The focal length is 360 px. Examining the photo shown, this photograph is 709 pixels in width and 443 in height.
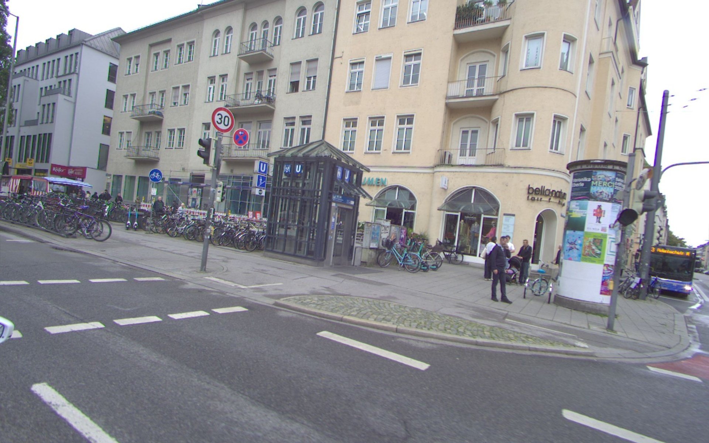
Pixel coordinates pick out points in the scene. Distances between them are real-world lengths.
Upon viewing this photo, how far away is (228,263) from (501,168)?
14.0 metres

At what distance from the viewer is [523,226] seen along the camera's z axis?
17.7m

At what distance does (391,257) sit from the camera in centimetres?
1532

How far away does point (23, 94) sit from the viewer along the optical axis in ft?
165

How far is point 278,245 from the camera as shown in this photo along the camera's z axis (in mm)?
12846

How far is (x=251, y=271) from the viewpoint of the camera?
9539 mm

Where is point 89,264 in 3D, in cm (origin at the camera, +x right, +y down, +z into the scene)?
(-586, 70, 802)

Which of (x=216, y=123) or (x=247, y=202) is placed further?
(x=247, y=202)

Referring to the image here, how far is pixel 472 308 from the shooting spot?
8.38 metres

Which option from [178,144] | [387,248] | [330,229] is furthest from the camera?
[178,144]

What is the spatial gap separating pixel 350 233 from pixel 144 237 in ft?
27.3

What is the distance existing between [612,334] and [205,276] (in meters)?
8.94

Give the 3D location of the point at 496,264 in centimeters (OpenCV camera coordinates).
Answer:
(381, 86, 985)

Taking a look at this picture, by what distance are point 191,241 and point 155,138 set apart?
2672 cm

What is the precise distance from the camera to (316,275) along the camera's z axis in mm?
10044

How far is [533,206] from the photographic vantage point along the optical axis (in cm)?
1759

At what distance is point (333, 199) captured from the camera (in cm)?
1208

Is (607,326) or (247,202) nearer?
(607,326)

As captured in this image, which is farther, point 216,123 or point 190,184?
point 190,184

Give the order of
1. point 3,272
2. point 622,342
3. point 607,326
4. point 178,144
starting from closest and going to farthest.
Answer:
1. point 3,272
2. point 622,342
3. point 607,326
4. point 178,144

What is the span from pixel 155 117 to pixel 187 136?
5.14 m

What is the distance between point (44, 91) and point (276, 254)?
58.6 metres

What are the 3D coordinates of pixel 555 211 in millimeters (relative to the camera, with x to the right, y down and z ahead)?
(9805, -949, 17882)
